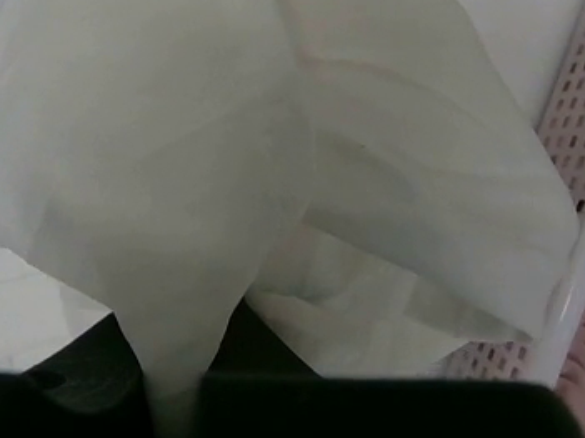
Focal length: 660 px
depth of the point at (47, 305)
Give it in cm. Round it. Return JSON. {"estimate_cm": 30}
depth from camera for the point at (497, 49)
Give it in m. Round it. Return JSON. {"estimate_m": 0.37}
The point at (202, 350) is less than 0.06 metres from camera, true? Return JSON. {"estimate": false}
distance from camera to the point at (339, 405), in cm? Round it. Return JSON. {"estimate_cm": 3}
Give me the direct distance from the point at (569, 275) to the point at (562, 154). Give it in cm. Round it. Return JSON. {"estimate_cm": 8}
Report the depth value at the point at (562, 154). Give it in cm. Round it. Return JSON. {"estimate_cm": 34}
